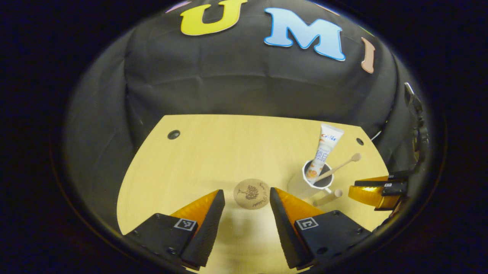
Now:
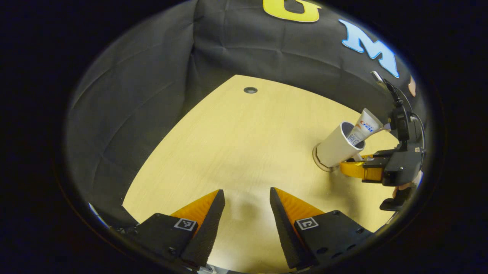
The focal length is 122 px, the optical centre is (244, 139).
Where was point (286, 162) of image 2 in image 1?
hidden
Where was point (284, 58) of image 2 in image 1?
[206, 82]
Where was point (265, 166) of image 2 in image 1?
hidden
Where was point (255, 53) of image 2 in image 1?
[175, 85]
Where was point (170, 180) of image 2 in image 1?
hidden
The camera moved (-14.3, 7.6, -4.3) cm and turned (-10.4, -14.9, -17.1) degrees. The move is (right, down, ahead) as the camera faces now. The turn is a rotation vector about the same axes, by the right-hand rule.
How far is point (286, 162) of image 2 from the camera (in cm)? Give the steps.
Match in image 1: hidden, so can't triangulate
Depth by eye ≈ 27.6 cm
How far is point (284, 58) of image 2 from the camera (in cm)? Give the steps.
Match in image 1: (206, 82)
Lens distortion: too large to triangulate
Depth by eye ≈ 42.6 cm
